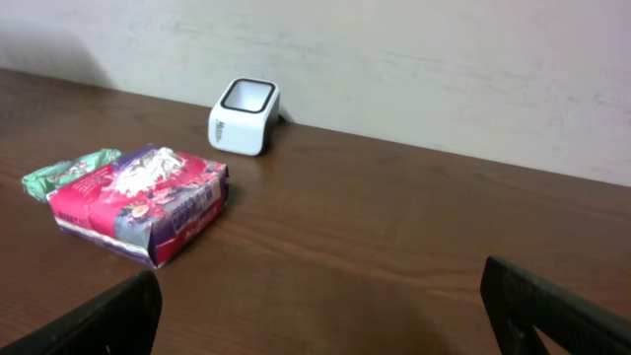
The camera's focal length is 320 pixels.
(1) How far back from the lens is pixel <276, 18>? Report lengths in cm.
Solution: 53.7 centimetres.
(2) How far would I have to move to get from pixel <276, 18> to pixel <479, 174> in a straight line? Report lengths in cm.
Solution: 42.8 centimetres.
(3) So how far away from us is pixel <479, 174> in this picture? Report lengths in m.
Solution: 0.527 metres.
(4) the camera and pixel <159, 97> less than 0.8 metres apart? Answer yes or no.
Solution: Yes.
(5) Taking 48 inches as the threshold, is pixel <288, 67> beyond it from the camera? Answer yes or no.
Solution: No.
